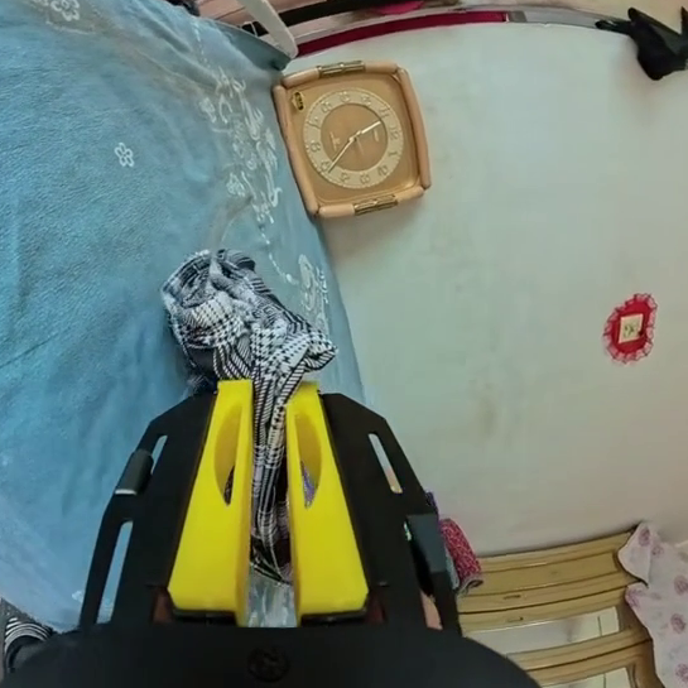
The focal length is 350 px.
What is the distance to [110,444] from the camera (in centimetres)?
21.8

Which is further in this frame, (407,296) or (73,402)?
(407,296)

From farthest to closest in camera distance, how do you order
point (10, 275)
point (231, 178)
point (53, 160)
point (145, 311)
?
point (231, 178) > point (145, 311) > point (53, 160) > point (10, 275)

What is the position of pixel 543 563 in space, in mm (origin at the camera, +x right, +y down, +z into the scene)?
(1573, 1519, 2128)

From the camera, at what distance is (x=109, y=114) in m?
0.262

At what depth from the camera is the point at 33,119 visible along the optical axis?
0.172 metres

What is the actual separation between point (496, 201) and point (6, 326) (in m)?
1.397

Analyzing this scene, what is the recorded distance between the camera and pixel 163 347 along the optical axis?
1.008 feet

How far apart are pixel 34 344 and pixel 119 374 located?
0.078 metres

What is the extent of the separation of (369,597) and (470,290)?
142.9 cm

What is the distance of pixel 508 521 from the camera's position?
2.104 metres

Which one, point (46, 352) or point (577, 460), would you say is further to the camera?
point (577, 460)

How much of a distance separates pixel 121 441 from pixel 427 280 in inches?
50.66

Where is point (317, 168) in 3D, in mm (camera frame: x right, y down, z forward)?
(-63, -546, 1047)

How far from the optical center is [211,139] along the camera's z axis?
1.618 ft

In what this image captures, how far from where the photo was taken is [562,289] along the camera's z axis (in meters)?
1.324

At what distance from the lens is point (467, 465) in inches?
73.15

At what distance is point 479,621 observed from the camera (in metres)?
1.902

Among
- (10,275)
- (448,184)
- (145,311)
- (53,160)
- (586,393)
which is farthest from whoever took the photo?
(586,393)

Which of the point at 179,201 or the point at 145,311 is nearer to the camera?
the point at 145,311

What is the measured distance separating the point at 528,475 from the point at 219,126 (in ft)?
7.045

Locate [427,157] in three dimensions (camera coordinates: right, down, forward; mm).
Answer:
(293, -615, 1102)

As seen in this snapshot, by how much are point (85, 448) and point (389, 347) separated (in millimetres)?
1388
